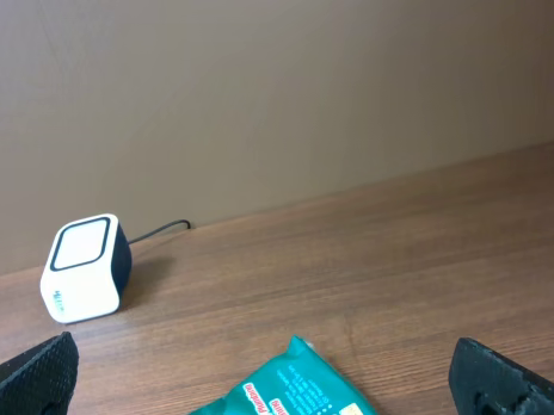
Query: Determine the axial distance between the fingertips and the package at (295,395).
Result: 12.0 cm
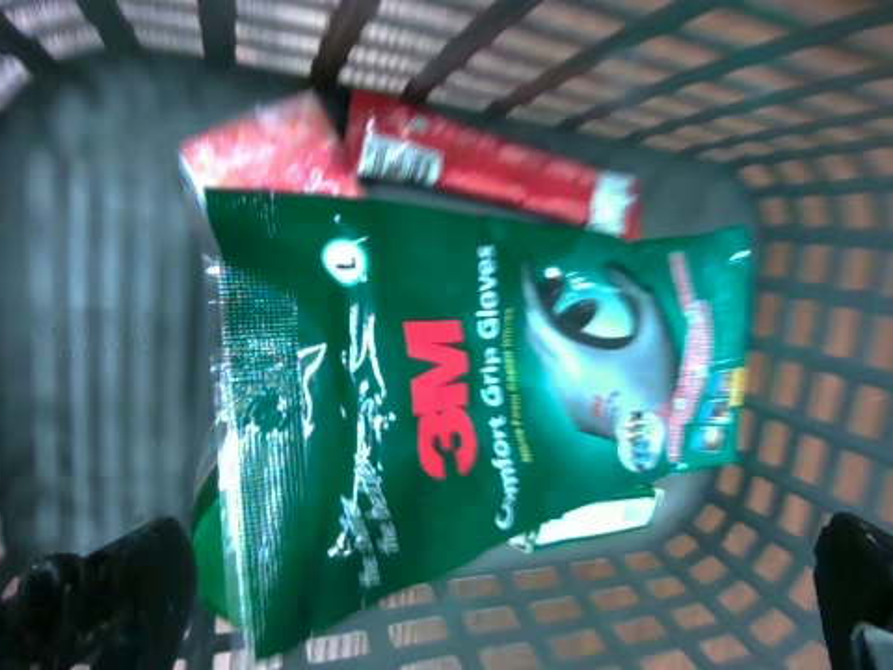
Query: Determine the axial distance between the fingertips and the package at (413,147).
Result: 19.2 cm
